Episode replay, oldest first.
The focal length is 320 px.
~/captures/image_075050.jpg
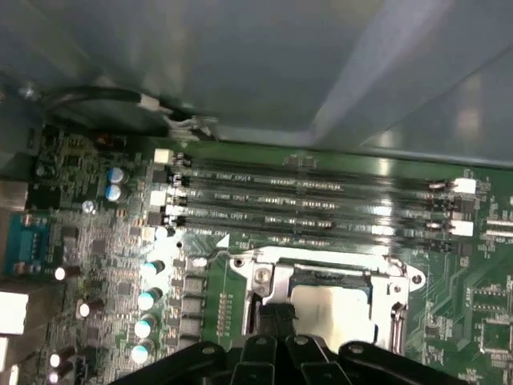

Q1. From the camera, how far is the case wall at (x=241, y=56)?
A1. 86mm

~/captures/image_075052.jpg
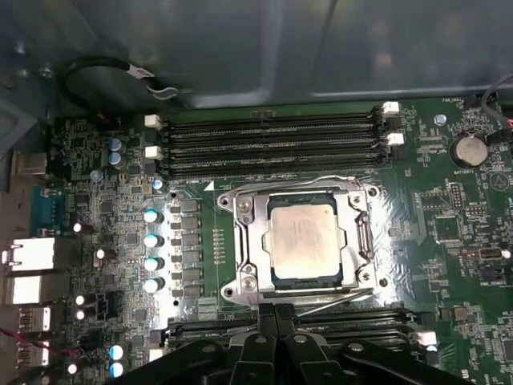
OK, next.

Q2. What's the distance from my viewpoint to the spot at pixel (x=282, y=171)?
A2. 203mm

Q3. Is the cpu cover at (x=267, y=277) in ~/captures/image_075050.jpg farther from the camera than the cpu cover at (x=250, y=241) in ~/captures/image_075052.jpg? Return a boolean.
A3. false

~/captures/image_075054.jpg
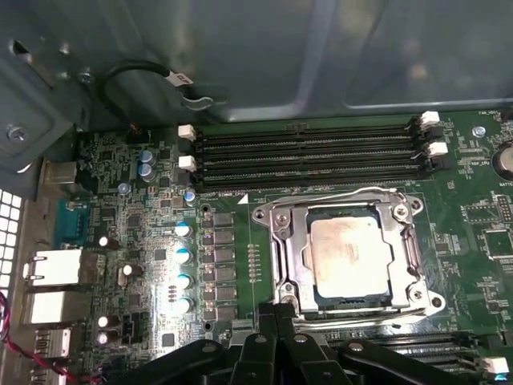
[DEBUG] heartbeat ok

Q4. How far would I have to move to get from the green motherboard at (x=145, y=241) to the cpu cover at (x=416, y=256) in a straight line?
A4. 155mm

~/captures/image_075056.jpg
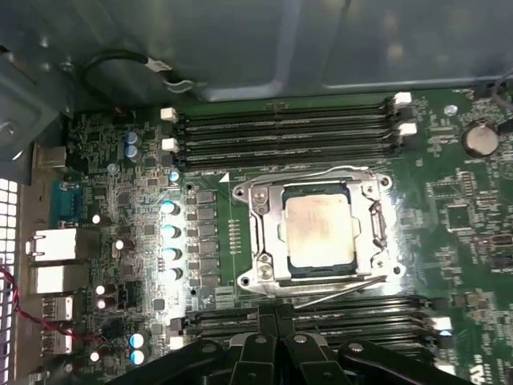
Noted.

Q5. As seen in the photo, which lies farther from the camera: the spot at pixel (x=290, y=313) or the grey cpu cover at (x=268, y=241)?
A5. the grey cpu cover at (x=268, y=241)

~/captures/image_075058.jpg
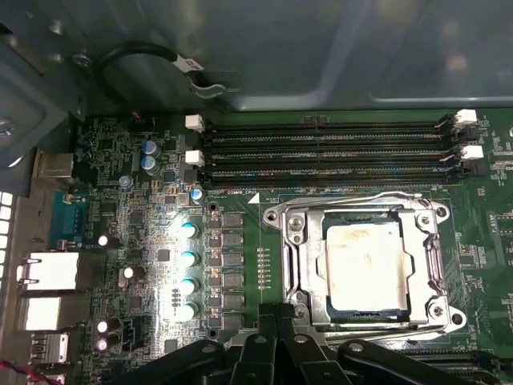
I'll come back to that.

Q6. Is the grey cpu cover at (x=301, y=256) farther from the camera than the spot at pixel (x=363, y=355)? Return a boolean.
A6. true

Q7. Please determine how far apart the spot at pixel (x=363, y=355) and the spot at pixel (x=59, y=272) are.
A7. 130mm

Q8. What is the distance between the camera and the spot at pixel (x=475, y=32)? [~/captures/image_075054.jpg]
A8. 148mm

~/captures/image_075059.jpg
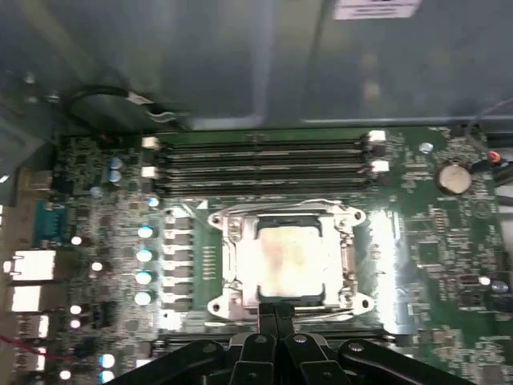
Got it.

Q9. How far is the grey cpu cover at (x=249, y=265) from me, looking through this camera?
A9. 200mm

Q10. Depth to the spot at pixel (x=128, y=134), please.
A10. 226mm

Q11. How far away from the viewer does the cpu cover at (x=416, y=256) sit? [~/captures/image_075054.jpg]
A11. 177mm

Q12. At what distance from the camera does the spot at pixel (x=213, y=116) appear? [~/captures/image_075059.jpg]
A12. 212mm

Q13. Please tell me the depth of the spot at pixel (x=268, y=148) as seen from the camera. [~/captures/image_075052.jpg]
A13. 204mm

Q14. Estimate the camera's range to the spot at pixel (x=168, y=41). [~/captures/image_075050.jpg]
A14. 82mm

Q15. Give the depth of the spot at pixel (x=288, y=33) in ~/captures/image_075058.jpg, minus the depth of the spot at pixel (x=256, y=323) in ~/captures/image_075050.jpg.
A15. -27mm

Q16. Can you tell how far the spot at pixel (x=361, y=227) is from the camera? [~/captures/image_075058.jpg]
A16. 167mm

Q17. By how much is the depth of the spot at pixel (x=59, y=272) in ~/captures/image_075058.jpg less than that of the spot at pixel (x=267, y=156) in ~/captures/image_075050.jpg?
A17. 28mm

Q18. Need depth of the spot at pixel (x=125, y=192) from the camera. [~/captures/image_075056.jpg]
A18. 205mm

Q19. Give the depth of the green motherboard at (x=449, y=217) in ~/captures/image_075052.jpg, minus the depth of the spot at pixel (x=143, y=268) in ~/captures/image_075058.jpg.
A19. 30mm

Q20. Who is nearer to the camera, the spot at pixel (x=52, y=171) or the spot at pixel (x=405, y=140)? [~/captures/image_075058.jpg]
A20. the spot at pixel (x=52, y=171)

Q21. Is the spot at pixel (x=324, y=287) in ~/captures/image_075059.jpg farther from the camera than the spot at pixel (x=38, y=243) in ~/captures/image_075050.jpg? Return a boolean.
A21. true

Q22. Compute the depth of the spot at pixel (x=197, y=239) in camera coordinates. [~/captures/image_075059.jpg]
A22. 210mm

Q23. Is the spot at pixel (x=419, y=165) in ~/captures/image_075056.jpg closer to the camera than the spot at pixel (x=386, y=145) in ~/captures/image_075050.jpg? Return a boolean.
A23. false

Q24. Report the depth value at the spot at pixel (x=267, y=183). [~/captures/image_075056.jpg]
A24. 205mm

